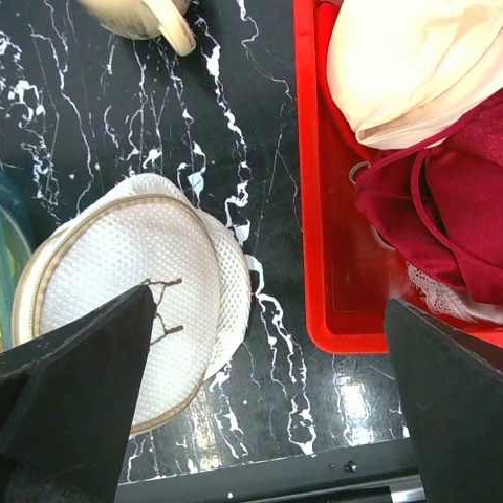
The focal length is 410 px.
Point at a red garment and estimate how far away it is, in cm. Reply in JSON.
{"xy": [491, 210], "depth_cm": 24.0}
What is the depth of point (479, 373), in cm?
8.2
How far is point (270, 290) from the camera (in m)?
0.36
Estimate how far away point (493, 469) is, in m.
0.08
